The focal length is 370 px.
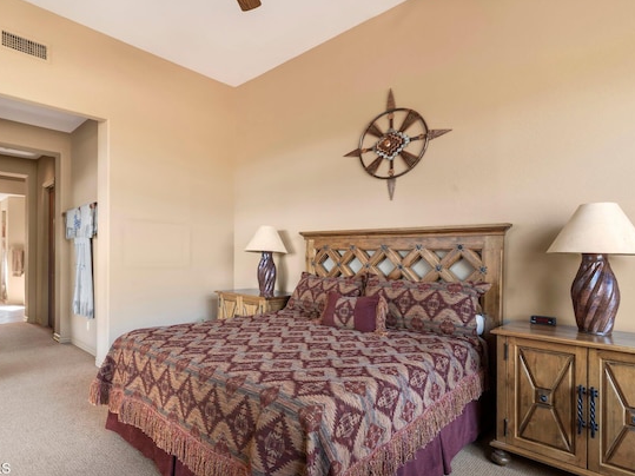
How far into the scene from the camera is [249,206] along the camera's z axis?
4707 millimetres

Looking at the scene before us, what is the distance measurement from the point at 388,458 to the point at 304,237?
8.58ft

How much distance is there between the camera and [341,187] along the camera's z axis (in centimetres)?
372

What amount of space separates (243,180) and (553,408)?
3926 millimetres

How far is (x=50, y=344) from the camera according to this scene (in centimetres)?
488

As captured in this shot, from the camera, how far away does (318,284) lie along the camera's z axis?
3339mm

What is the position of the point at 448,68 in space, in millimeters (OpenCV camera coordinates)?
(1051, -1366, 3020)

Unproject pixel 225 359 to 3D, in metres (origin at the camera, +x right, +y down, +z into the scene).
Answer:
(-0.47, 0.62, 1.84)

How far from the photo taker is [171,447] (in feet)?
5.88

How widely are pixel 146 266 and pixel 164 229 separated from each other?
47 cm

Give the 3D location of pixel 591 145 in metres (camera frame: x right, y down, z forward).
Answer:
(1.74, -0.59, 2.41)

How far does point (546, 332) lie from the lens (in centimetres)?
214

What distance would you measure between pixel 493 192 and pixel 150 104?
11.9ft

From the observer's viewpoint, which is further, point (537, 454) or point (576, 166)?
point (576, 166)

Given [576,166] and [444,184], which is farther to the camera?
[444,184]

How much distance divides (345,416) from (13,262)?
1075 centimetres

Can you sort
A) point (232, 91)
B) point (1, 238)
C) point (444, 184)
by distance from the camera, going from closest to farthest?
point (444, 184)
point (232, 91)
point (1, 238)

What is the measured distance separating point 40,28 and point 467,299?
427 centimetres

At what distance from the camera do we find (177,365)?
6.13ft

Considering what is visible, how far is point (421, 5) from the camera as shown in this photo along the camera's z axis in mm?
3166

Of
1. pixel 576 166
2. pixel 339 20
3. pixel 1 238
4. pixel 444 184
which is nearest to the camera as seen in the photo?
pixel 576 166

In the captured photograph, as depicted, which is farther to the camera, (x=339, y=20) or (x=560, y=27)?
(x=339, y=20)

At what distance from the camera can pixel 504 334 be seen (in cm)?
220
